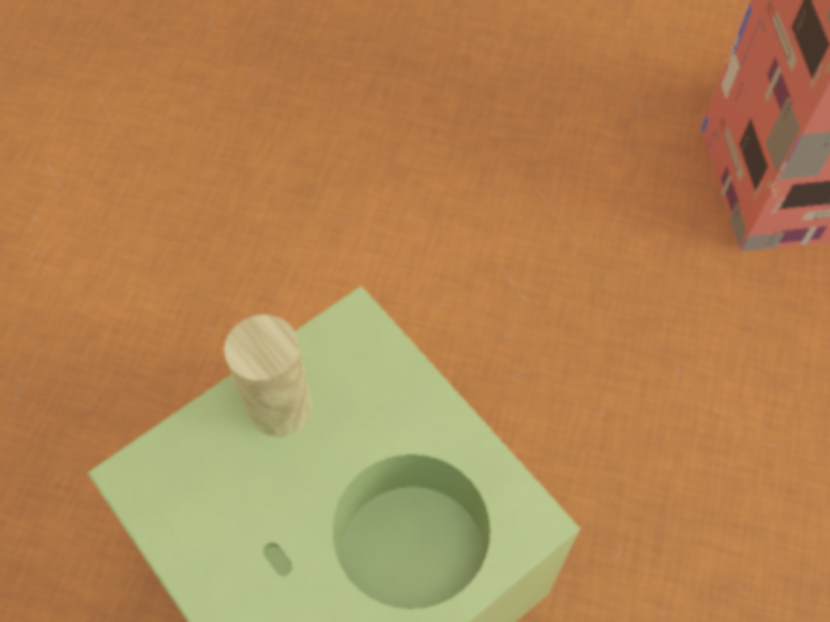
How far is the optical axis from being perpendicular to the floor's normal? 61°
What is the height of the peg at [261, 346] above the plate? 1.3 inches
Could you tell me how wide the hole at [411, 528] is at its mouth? 1.5 inches
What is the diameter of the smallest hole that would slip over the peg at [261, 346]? 0.6 inches
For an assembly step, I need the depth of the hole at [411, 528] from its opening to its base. 1.0 inches
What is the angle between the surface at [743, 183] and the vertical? 0°
